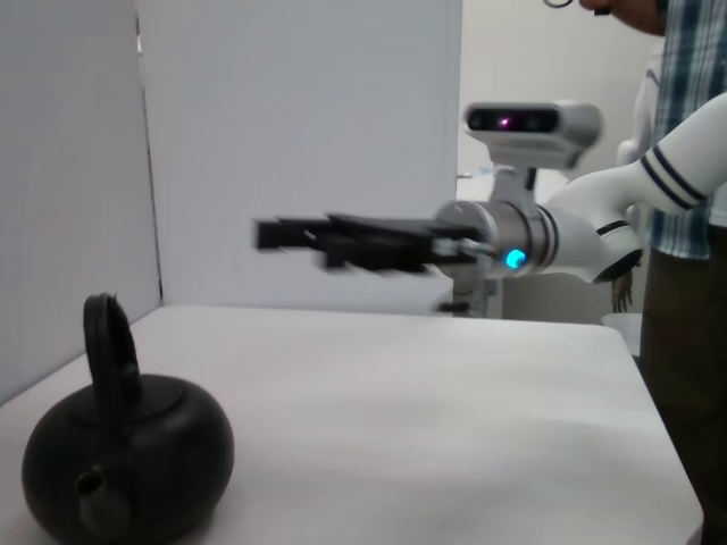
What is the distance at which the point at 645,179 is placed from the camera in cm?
56.8

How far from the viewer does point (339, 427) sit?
0.606 metres

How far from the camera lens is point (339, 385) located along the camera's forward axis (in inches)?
27.25

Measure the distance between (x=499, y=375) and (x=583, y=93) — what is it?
7.224ft

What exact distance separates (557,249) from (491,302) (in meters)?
1.454

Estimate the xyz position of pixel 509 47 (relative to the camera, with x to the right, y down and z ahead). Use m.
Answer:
(0.584, -0.870, 2.652)

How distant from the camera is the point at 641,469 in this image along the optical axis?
532mm

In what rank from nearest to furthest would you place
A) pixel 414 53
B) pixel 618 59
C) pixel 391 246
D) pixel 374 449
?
pixel 391 246, pixel 374 449, pixel 414 53, pixel 618 59

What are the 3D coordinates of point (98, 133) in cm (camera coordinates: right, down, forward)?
(-29.3, -16.2, 79.5)

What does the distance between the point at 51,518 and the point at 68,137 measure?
17.86 inches

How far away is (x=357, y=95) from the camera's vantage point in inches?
33.49

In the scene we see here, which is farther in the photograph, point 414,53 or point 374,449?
point 414,53

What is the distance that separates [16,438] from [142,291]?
1.108 feet

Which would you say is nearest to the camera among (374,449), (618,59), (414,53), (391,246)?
(391,246)

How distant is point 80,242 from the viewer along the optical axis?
772 millimetres

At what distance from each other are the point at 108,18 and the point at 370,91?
313 mm

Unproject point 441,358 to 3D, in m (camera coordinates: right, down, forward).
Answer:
(0.094, 0.091, 0.758)

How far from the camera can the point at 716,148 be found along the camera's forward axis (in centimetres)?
54.5

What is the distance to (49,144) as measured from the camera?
71.2 cm

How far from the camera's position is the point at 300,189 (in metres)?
0.896

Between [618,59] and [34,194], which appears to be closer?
[34,194]

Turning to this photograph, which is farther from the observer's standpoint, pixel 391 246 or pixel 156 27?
pixel 156 27

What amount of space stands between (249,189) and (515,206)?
1.553 ft
